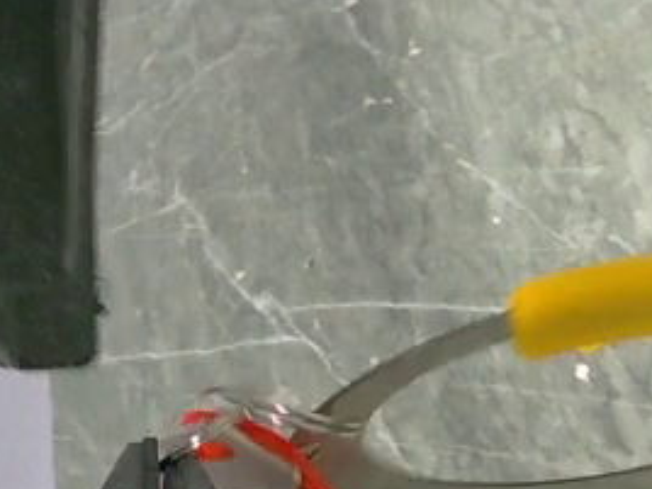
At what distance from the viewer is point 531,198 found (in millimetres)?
526

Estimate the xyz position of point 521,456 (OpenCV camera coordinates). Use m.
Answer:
(0.098, 0.108, 0.495)

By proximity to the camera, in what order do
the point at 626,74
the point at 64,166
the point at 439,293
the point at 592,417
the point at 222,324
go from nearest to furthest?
1. the point at 64,166
2. the point at 592,417
3. the point at 626,74
4. the point at 439,293
5. the point at 222,324

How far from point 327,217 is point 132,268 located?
21.3 centimetres

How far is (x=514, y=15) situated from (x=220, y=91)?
0.252m

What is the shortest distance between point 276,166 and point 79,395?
0.896 feet

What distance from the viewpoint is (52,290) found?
0.127m

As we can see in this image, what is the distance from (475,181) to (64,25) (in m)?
0.439

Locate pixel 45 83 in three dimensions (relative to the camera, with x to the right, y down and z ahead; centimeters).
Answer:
(-3.8, -2.2, 12.8)

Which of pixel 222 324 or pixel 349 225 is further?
pixel 222 324

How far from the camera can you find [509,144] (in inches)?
21.39

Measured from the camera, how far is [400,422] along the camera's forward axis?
550 mm

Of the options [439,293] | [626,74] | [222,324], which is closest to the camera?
[626,74]

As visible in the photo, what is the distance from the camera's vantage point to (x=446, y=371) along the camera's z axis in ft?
1.765

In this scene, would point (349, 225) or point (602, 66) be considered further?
point (349, 225)

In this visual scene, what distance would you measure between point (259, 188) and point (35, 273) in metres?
0.554

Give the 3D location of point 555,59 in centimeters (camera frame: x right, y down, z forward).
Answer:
(11.8, -9.5, 53.6)

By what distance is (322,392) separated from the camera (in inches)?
23.46

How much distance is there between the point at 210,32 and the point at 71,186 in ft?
2.136

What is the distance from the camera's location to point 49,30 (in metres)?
0.129

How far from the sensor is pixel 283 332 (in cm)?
63.2

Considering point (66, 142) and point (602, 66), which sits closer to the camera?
point (66, 142)

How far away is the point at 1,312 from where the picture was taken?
124 mm
